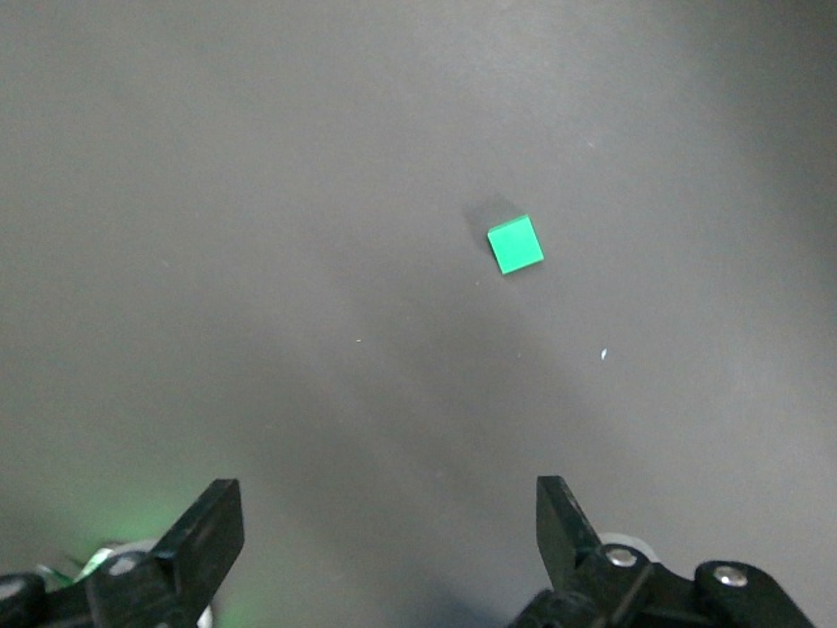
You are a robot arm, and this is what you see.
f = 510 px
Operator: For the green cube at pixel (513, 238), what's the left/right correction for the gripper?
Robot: 8.3 cm right
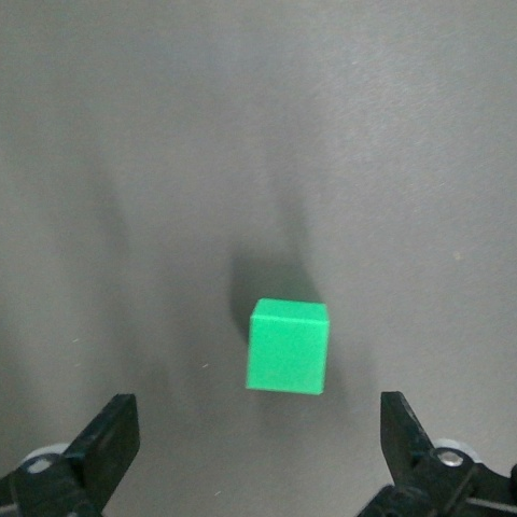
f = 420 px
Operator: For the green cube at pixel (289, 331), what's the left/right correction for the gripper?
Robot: 1.1 cm right
